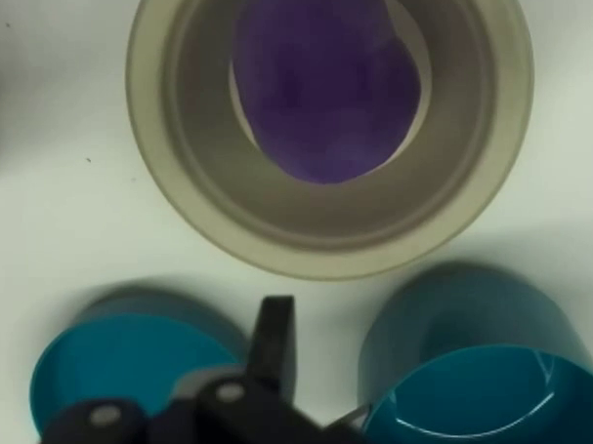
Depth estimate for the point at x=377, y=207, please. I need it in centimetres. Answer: 28.2
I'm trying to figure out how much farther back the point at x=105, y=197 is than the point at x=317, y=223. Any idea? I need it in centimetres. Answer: 5.7
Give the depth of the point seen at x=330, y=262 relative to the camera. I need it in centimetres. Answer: 27.5
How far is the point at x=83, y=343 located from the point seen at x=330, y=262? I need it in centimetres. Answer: 14.6
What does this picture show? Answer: A top-down view of a beige bowl with a purple object in it and two blue cups on a white surface, with part of a black gripper at the bottom edge.
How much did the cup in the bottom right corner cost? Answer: The photo doesn't show what the cup cost, so I can't tell.
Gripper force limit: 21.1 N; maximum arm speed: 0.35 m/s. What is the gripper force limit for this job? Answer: 21.1 N
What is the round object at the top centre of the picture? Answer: A beige bowl
